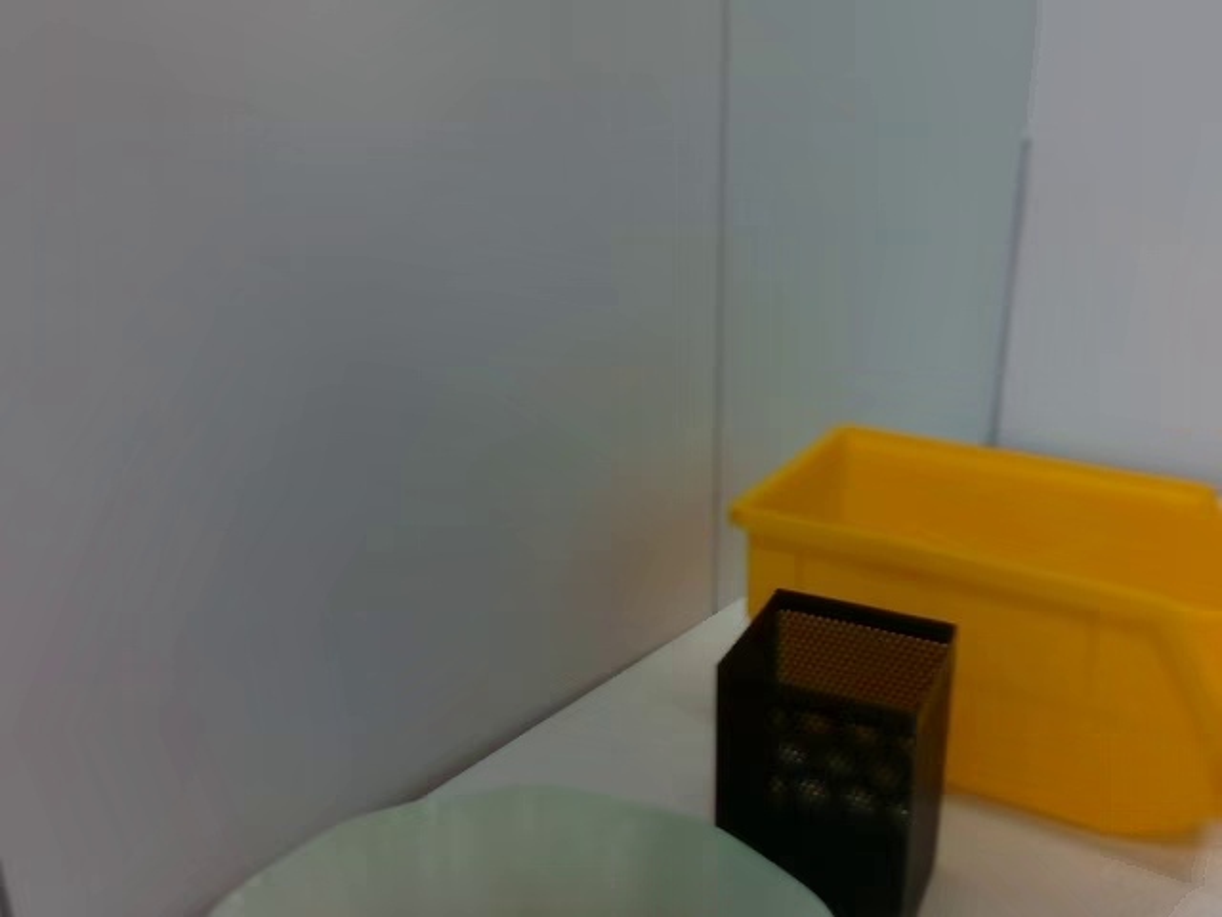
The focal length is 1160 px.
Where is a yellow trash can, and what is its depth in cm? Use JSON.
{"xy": [1121, 736], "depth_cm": 47.4}
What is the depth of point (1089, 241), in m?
0.902
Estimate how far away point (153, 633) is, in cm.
41.2
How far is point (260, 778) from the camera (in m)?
0.462
